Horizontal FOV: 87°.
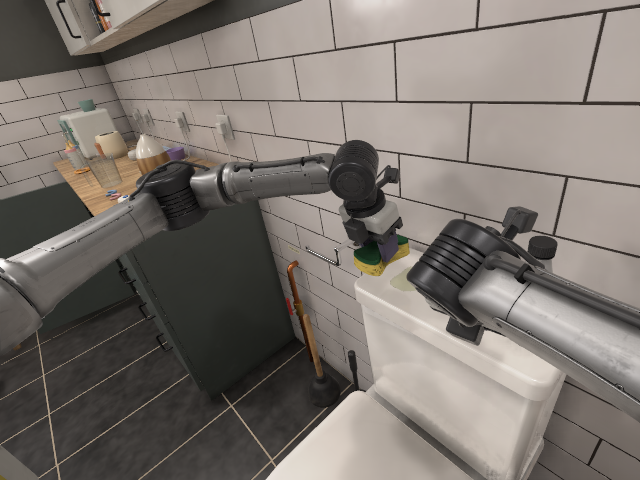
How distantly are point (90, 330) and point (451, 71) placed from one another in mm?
2235

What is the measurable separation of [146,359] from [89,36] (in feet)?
4.96

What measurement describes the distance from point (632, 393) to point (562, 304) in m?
0.05

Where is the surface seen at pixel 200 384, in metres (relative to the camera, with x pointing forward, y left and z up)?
(1.353, 0.483, -0.584)

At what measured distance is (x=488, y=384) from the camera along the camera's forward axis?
21.04 inches

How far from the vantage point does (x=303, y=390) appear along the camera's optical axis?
1389 millimetres

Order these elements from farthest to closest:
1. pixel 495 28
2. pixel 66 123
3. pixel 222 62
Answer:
pixel 66 123
pixel 222 62
pixel 495 28

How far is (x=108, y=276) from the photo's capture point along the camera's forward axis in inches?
75.84

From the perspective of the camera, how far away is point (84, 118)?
1.81 m

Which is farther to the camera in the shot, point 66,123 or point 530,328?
point 66,123

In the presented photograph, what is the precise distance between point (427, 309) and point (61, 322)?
2118 mm

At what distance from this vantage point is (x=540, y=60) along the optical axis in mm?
446

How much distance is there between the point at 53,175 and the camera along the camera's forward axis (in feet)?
6.68

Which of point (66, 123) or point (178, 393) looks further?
point (66, 123)

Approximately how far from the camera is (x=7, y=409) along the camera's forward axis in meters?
1.55

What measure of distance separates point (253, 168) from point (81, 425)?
1.54m

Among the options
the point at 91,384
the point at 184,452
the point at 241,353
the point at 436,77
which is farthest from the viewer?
the point at 91,384

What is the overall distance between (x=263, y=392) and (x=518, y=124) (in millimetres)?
1335

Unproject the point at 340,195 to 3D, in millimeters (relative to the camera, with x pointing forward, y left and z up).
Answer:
(520, -32, 69)

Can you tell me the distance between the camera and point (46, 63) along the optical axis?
1876 mm

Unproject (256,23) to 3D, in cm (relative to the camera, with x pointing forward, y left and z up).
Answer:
(83.5, 15.8, 54.0)

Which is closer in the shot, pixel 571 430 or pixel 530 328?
pixel 530 328

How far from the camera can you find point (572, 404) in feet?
2.12
